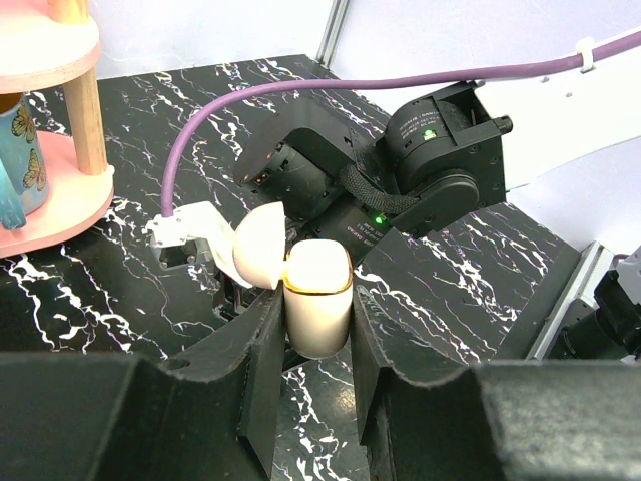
At what distance from the camera does pixel [86, 298] appear, in inches? -> 15.0 inches
Could you estimate how far pixel [82, 341] is from the camera, in inches? -> 13.9 inches
Let me know the depth of pixel [475, 168]. (Unit: inches) -> 9.3 inches
